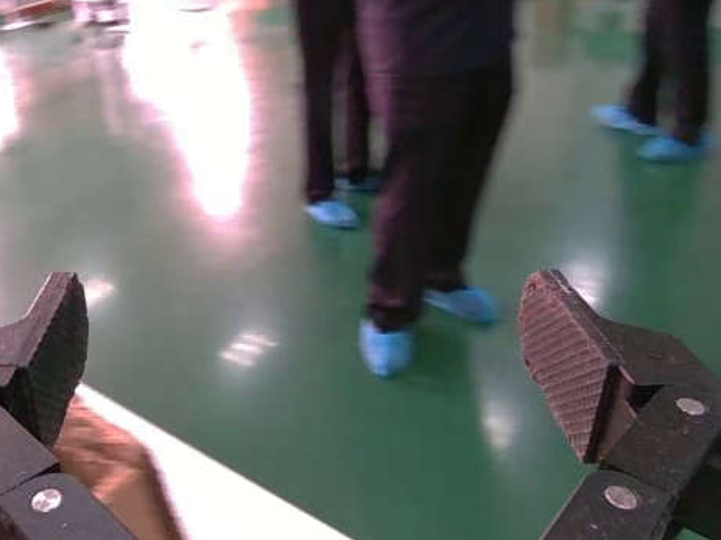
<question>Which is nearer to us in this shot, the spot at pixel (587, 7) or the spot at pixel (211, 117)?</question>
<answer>Pretty sure it's the spot at pixel (211, 117).</answer>
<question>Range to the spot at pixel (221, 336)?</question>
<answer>Estimated at 6.5 ft.</answer>
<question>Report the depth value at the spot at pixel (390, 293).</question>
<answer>It's about 5.8 ft away.</answer>
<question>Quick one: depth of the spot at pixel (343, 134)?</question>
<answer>I'd say 8.6 ft.</answer>
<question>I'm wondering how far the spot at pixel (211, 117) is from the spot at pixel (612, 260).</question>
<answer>It comes to 7.5 ft.</answer>
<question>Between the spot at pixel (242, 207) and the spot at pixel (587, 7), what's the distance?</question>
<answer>I get 12.2 ft.</answer>
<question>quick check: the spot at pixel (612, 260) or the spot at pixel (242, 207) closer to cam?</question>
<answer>The spot at pixel (612, 260) sits closer.</answer>
